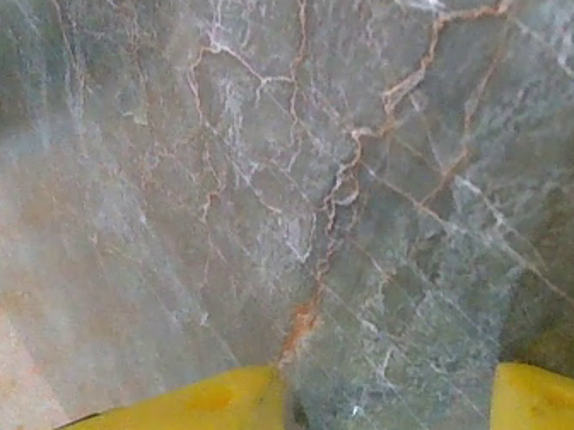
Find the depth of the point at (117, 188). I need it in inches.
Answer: About 7.6 in
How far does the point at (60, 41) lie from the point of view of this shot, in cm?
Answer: About 17.1 cm
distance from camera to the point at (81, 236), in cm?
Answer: About 25.6 cm
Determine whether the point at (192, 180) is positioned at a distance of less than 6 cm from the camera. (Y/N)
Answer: N
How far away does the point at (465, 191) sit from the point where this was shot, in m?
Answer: About 0.079 m
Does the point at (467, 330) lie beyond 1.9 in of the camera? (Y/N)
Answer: Y
